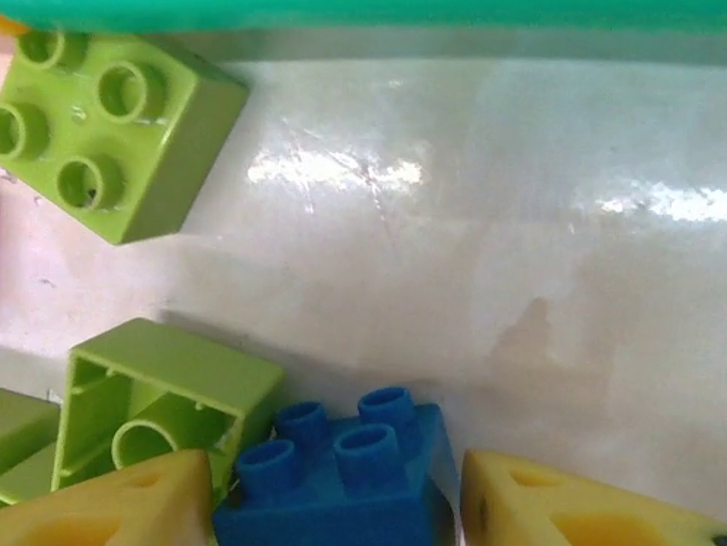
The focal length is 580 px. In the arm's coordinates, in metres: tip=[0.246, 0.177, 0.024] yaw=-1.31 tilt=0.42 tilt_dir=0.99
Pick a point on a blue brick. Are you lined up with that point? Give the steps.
Blue brick: at (340, 540)
Where the gripper would land: (336, 478)
Error right in the picture ≈ 0.005 m
Error up in the picture ≈ 0.000 m
Picture right, in the arm's axes = (cos(yaw), sin(yaw)) = (cos(-1.31), sin(-1.31)) = (0.258, -0.966)
Picture up, in the arm's axes = (-sin(yaw), cos(yaw)) = (0.966, 0.258)
Move = error right × picture right + error up × picture up = 0.005 × (0.258, -0.966) + 0.000 × (0.966, 0.258) = (0.001, -0.005) m
Target = tip + move = (0.246, 0.177) + (0.001, -0.005) = (0.247, 0.172) m
Distance to move = √(0.001² + (-0.005)²) = 0.005 m
Lined up (within 0.02 m)? 0.005 < 0.02, so yes
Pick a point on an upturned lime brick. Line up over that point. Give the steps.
Upturned lime brick: at (165, 394)
Where the gripper would land: (336, 478)
Error right in the picture ≈ -0.032 m
Error up in the picture ≈ 0.011 m
Picture right, in the arm's axes = (cos(yaw), sin(yaw)) = (cos(-1.31), sin(-1.31)) = (0.258, -0.966)
Picture up, in the arm's axes = (-sin(yaw), cos(yaw)) = (0.966, 0.258)
Move = error right × picture right + error up × picture up = -0.032 × (0.258, -0.966) + 0.011 × (0.966, 0.258) = (0.002, 0.034) m
Target = tip + move = (0.246, 0.177) + (0.002, 0.034) = (0.248, 0.211) m
Distance to move = √(0.002² + 0.034²) = 0.034 m
Lined up already (within 0.02 m)? 0.034 ≥ 0.02, so no
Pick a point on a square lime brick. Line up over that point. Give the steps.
Square lime brick: at (114, 132)
Where the gripper would land: (336, 478)
Error right in the picture ≈ -0.035 m
Error up in the picture ≈ 0.056 m
Picture right, in the arm's axes = (cos(yaw), sin(yaw)) = (cos(-1.31), sin(-1.31)) = (0.258, -0.966)
Picture up, in the arm's axes = (-sin(yaw), cos(yaw)) = (0.966, 0.258)
Move = error right × picture right + error up × picture up = -0.035 × (0.258, -0.966) + 0.056 × (0.966, 0.258) = (0.045, 0.048) m
Target = tip + move = (0.246, 0.177) + (0.045, 0.048) = (0.291, 0.225) m
Distance to move = √(0.045² + 0.048²) = 0.066 m
Lined up already (within 0.02 m)? 0.066 ≥ 0.02, so no
